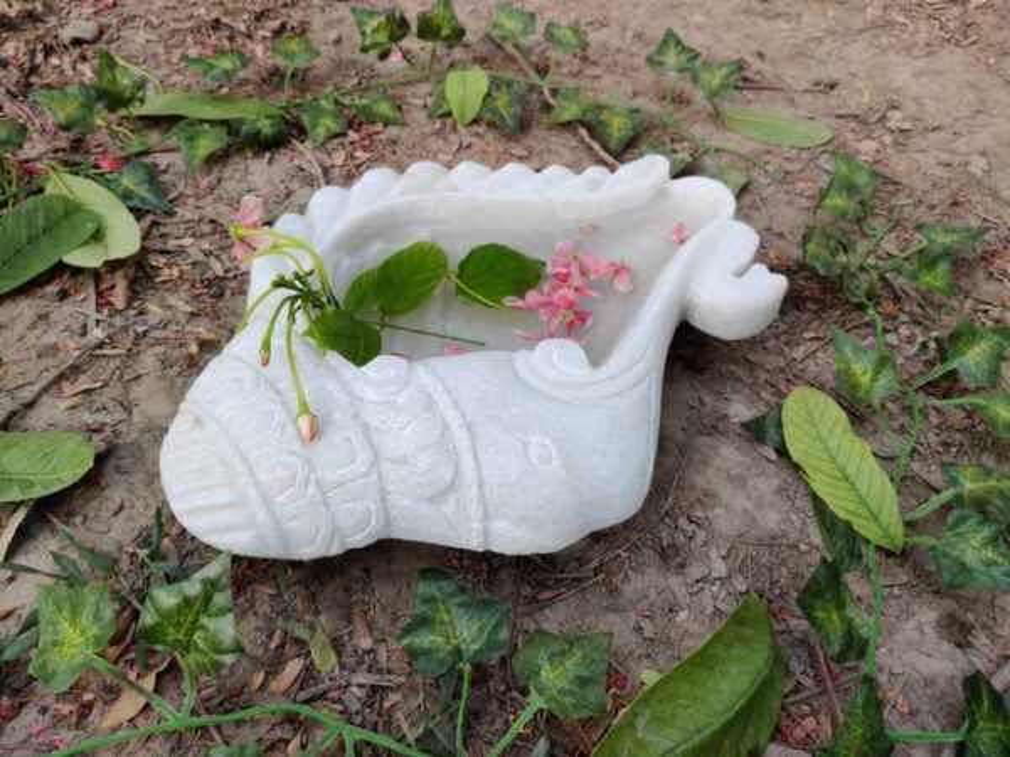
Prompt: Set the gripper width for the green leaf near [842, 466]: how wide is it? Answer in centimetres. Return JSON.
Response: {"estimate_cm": 3.4}

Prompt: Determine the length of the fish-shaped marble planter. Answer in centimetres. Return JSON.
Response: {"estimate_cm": 28.7}

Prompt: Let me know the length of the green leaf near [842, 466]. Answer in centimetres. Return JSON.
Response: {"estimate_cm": 9.2}

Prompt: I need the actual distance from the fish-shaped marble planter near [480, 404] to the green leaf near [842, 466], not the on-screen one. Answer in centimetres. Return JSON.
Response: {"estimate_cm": 18.3}

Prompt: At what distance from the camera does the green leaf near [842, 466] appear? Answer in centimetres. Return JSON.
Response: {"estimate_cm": 66.7}

